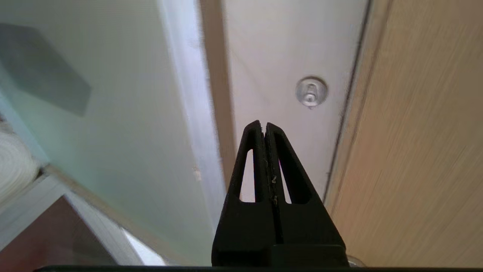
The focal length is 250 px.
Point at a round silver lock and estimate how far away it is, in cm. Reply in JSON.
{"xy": [311, 91], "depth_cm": 39.2}
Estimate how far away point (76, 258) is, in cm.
75.5
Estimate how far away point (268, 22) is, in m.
0.356
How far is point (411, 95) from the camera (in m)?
0.204
